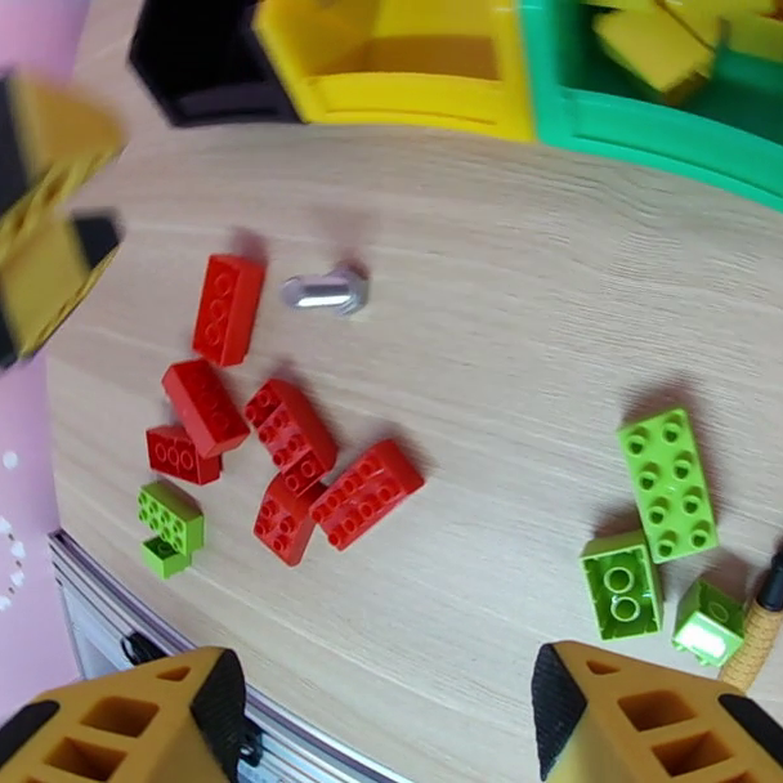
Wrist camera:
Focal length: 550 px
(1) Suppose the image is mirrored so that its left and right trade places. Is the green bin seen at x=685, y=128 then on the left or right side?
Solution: left
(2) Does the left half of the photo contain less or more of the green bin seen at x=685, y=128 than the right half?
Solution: less
